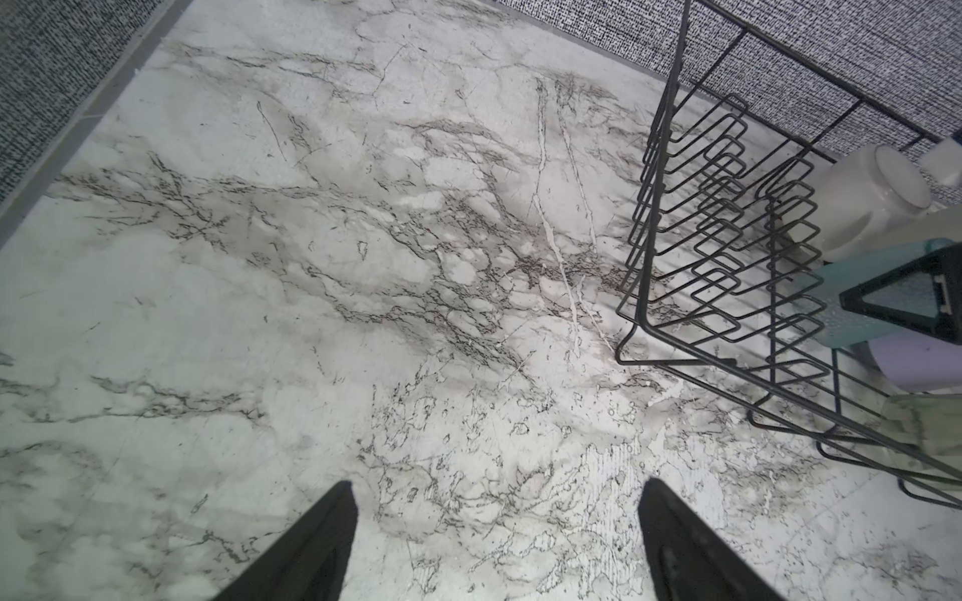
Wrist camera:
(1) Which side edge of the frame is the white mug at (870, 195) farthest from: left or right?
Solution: Left
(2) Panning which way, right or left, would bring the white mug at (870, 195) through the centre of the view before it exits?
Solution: Right
